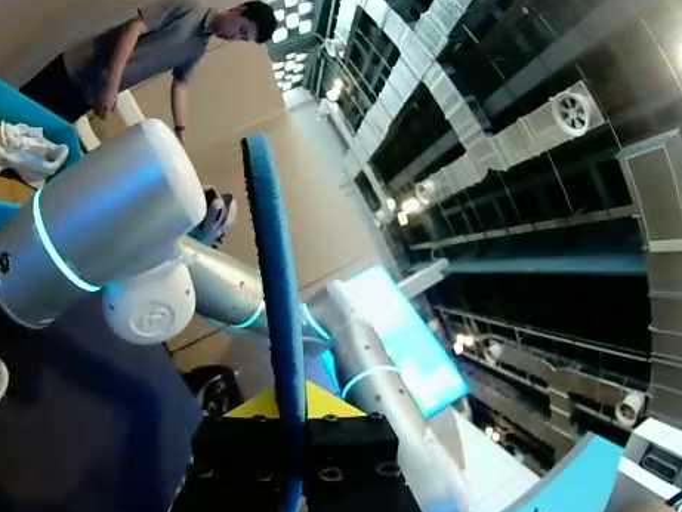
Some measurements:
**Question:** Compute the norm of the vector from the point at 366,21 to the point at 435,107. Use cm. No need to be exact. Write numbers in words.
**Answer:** One hundred eighty-five centimetres.

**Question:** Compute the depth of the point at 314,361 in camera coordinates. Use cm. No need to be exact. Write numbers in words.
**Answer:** Two hundred seven centimetres.

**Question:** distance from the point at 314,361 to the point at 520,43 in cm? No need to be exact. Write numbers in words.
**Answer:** Three hundred ninety-three centimetres.

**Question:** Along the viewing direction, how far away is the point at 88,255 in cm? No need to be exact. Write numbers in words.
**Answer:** Fifteen centimetres.

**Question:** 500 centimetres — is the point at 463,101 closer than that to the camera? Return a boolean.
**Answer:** True

